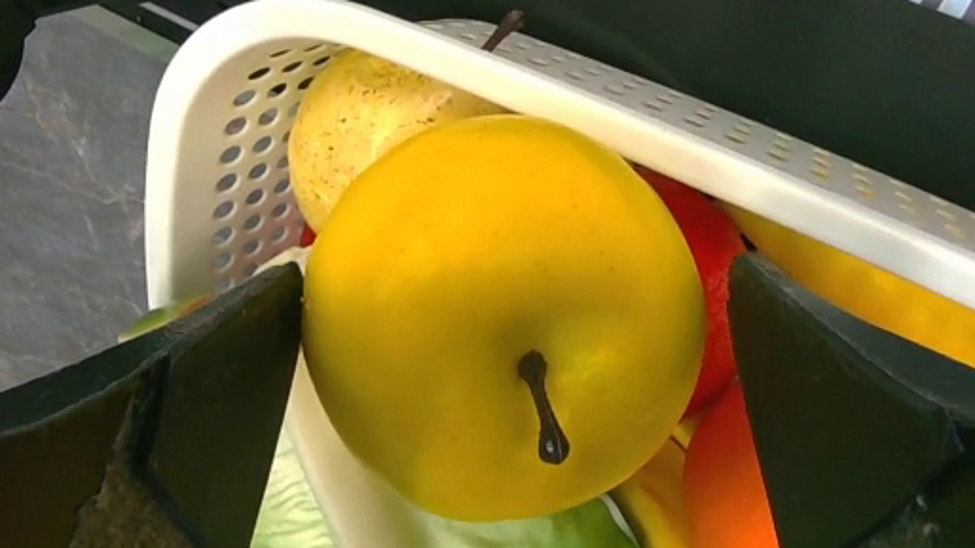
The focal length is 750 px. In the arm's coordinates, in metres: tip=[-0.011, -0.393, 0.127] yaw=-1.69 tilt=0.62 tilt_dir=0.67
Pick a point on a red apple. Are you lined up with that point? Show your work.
Red apple: pixel (712, 236)
Going straight down, the gripper lands at: (514, 275)
Gap right in the picture ≈ 0.025 m
Gap up in the picture ≈ -0.020 m (as if seen from straight overhead; perspective puts the point's pixel above the landing spot)
Picture right, in the arm's axes = (cos(yaw), sin(yaw)) = (cos(-1.69), sin(-1.69)) = (-0.119, -0.993)
Picture up, in the arm's axes = (-sin(yaw), cos(yaw)) = (0.993, -0.119)
Move = gap right * picture right + gap up * picture up = 0.025 * (-0.119, -0.993) + (-0.020) * (0.993, -0.119) = (-0.023, -0.022) m
New position = tip + move = (-0.011, -0.393) + (-0.023, -0.022) = (-0.034, -0.415) m
Distance to move = sqrt((-0.023)^2 + (-0.022)^2) = 0.032 m
Lined up (within 0.02 m)? 0.032 >= 0.02, so no
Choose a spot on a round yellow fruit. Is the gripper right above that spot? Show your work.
Round yellow fruit: pixel (505, 323)
Going straight down, the gripper lands at: (514, 275)
Gap right in the picture ≈ 0.010 m
Gap up in the picture ≈ 0.007 m (as if seen from straight overhead; perspective puts the point's pixel below the landing spot)
Picture right, in the arm's axes = (cos(yaw), sin(yaw)) = (cos(-1.69), sin(-1.69)) = (-0.119, -0.993)
Picture up, in the arm's axes = (-sin(yaw), cos(yaw)) = (0.993, -0.119)
Move = gap right * picture right + gap up * picture up = 0.010 * (-0.119, -0.993) + 0.007 * (0.993, -0.119) = (0.006, -0.011) m
New position = tip + move = (-0.011, -0.393) + (0.006, -0.011) = (-0.005, -0.404) m
Distance to move = sqrt(0.006^2 + (-0.011)^2) = 0.013 m
Lined up (within 0.02 m)? 0.013 < 0.02, so yes
